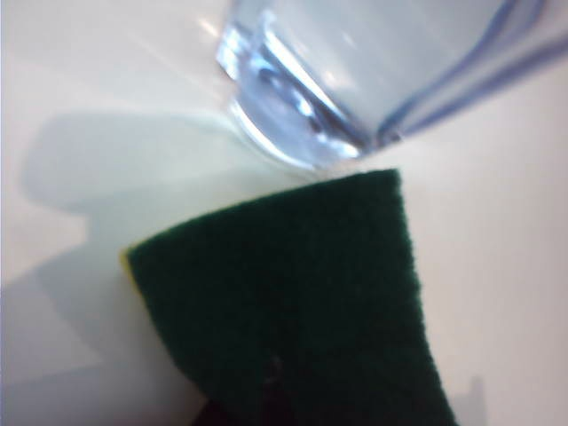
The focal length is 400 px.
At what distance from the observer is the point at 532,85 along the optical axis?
173mm

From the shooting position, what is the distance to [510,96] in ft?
0.550

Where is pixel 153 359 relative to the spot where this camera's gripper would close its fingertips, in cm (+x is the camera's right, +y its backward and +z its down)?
(-2.8, -1.3, 0.1)

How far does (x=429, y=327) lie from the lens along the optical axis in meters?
0.139

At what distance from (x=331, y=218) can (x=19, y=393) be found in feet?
0.282

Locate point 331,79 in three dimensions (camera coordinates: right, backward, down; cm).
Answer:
(1.4, -13.8, -4.6)

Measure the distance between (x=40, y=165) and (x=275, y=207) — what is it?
6.2 centimetres

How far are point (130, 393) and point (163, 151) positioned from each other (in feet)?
0.214

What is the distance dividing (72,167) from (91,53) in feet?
0.106

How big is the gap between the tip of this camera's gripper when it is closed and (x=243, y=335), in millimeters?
19

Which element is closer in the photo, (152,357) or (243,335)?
(243,335)

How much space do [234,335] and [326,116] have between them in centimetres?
8.2

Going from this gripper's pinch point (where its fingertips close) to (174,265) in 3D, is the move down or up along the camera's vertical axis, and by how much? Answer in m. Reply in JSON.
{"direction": "up", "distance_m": 0.027}

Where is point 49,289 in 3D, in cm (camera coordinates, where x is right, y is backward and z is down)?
(-6.1, -10.1, 1.9)

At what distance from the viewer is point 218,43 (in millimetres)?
125

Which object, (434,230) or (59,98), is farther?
(434,230)

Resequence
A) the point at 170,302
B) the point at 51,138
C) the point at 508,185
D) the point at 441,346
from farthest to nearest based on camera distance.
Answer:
the point at 508,185 → the point at 441,346 → the point at 51,138 → the point at 170,302

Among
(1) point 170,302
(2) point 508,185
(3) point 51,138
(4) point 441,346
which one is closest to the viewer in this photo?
(1) point 170,302

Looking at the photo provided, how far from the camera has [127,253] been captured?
107 mm

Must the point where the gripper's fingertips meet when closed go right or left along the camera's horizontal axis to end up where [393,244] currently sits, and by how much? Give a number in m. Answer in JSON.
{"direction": "right", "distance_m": 0.035}

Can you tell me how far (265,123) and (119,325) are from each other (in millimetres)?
72

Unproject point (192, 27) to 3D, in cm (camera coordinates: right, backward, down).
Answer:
(-3.0, -12.2, -5.6)

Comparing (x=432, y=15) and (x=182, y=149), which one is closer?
(x=182, y=149)

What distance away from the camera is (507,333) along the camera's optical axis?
0.151 m

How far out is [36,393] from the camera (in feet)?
0.321

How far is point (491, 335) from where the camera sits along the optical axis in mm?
148

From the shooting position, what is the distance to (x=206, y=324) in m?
0.079
